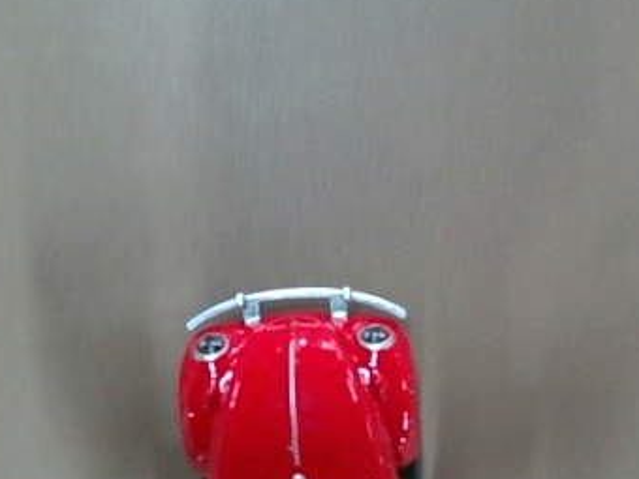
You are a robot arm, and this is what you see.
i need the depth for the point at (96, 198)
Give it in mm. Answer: 154
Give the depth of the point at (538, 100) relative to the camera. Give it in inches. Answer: 6.0
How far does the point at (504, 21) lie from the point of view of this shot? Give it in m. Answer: 0.152
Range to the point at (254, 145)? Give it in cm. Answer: 15.3
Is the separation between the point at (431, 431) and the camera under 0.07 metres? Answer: Nope
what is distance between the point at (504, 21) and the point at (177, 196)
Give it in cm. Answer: 7.6
